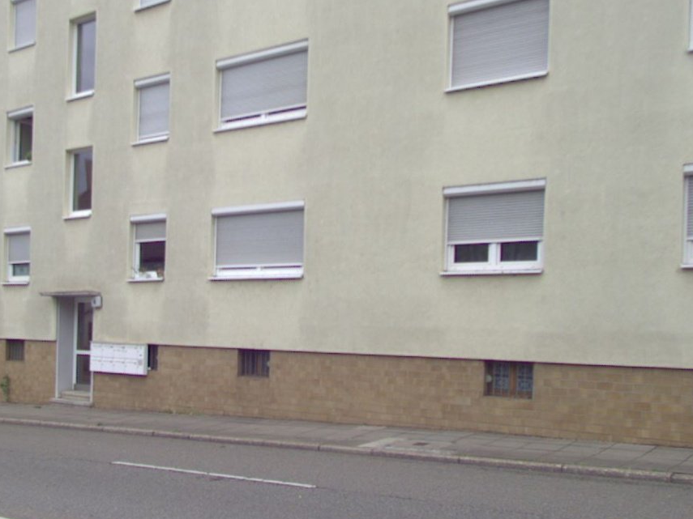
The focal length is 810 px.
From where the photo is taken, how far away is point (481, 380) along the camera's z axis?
13127 mm

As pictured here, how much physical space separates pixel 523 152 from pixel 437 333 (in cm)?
302

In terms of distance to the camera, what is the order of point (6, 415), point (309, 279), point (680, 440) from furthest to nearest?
point (6, 415)
point (309, 279)
point (680, 440)

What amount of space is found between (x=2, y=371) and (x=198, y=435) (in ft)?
27.9

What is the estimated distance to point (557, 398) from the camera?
41.1 feet

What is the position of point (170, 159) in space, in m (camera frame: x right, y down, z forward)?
(-3.68, -2.06, 16.78)

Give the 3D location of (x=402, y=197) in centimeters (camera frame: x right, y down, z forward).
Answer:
(90, -99, 1403)

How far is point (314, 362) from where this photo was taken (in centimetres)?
1467

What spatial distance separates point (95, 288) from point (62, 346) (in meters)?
1.87

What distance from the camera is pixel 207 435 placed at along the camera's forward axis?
13218 millimetres

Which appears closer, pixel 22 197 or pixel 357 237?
pixel 357 237

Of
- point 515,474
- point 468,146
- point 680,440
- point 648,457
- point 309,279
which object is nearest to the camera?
point 515,474

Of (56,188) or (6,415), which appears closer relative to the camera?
(6,415)

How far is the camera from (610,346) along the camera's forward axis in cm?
1220

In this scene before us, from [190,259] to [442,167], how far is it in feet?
18.2

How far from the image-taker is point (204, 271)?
52.7ft

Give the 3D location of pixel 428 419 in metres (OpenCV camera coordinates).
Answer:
(1.32, 2.56, 13.51)

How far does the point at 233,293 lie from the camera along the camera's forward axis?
51.4 ft

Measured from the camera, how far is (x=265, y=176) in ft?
50.9

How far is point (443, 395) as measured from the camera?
1343 centimetres

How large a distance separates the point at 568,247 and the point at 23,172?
13.2 m

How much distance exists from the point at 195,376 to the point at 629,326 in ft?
26.7

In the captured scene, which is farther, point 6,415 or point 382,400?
point 6,415
